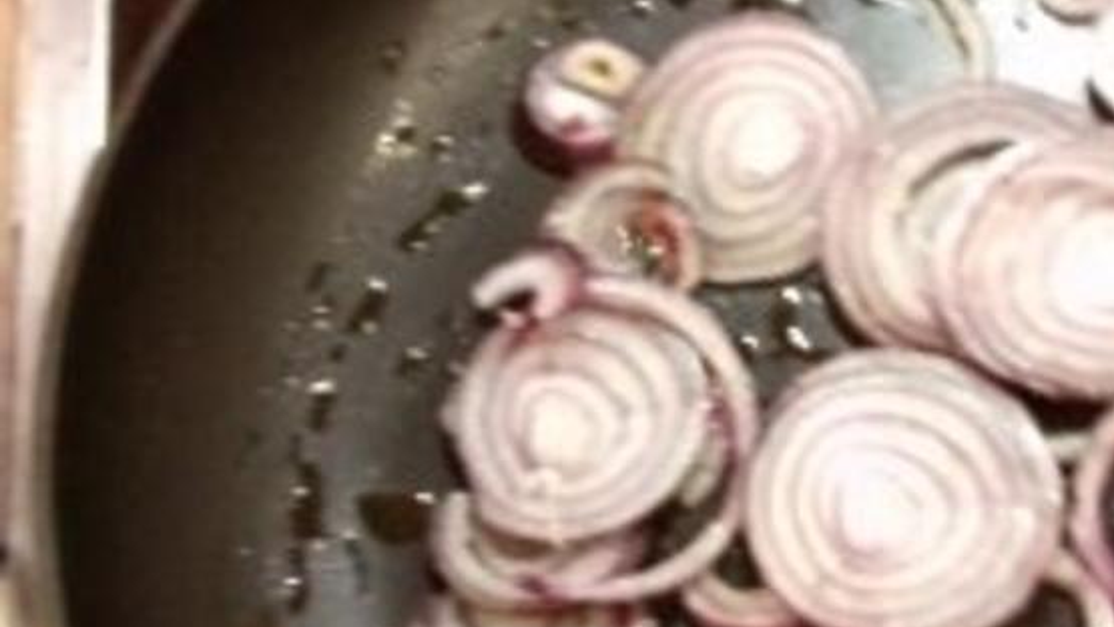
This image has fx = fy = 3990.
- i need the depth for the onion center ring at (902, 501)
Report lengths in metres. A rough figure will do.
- 0.66 meters
